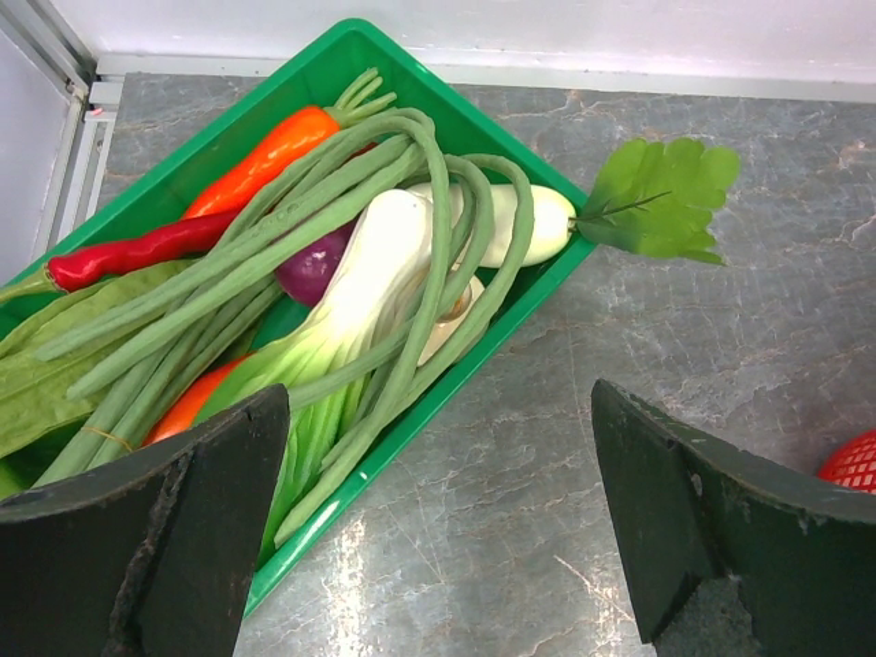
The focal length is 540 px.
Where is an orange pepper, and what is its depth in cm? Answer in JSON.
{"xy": [262, 164], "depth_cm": 37.7}
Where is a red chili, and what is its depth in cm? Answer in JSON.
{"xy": [125, 252], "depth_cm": 33.1}
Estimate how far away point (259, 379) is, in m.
0.293
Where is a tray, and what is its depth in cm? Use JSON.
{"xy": [262, 115], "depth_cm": 37.4}
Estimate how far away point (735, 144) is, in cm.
44.2
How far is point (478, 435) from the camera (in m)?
0.369
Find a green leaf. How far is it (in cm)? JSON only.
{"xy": [664, 199], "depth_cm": 29.9}
